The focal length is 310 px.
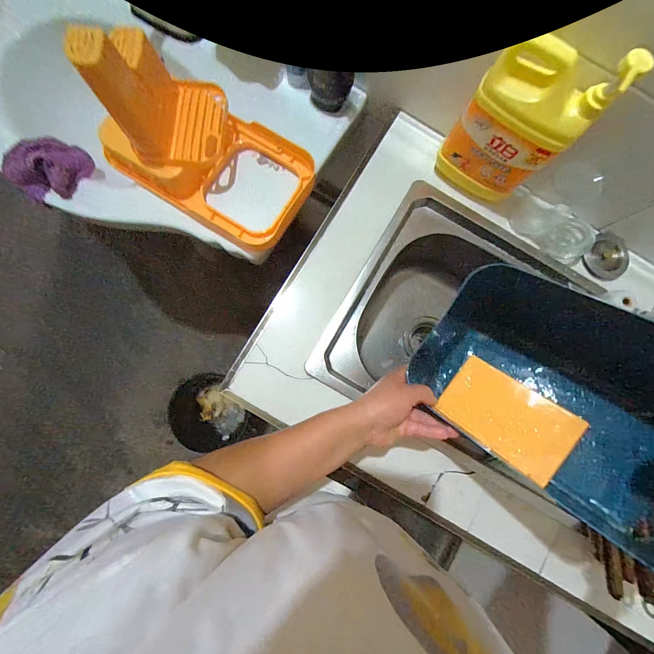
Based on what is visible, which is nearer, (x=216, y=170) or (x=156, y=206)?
(x=216, y=170)

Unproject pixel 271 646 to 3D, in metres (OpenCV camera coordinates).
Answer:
(-0.029, 0.167, 0.161)

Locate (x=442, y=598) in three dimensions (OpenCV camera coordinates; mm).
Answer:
(90, 213, 241)

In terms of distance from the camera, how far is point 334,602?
0.625 ft

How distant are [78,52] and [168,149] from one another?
5.81 inches

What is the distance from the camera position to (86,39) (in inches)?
13.16

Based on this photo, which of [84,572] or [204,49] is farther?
[204,49]

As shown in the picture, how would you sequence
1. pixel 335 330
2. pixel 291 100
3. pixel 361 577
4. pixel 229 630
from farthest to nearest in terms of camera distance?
pixel 291 100, pixel 335 330, pixel 361 577, pixel 229 630

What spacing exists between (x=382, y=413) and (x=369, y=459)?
209 mm

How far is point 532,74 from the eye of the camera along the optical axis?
14.77 inches

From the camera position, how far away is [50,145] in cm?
50.5

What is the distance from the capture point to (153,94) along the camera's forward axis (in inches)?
17.17

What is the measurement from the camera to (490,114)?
42.1 cm

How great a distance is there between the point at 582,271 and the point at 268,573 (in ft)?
2.226

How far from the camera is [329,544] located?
23.8cm

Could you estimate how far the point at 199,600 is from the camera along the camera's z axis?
6.78 inches

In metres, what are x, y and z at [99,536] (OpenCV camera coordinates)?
(-0.158, 0.145, 0.214)

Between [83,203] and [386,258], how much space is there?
1.686 feet

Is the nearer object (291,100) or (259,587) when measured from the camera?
(259,587)

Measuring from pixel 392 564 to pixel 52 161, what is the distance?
0.718m

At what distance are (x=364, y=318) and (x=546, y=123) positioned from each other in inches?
16.87

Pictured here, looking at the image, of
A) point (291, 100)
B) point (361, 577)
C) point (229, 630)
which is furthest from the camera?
point (291, 100)

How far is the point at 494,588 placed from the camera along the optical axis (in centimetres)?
77.3
